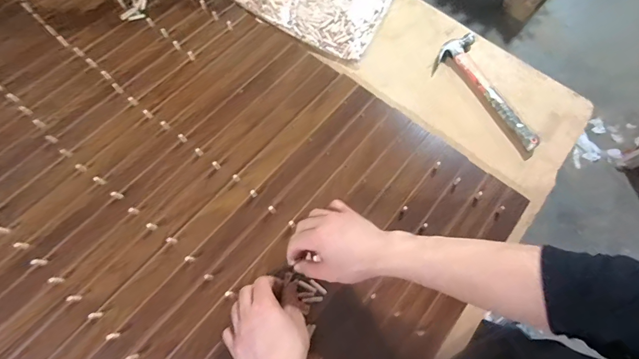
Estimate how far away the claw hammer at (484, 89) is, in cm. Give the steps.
Opposite edges: (450, 39), (524, 158)
Physical size across the line of sight ≈ 26.5 cm
Size in the image = √((524 − 450)² + (158 − 39)²) = 140 px
Focal length ≈ 340 px
Distance = focal length × physical size ÷ size in the image = 340 × 26.5 ÷ 140 = 64.4 cm
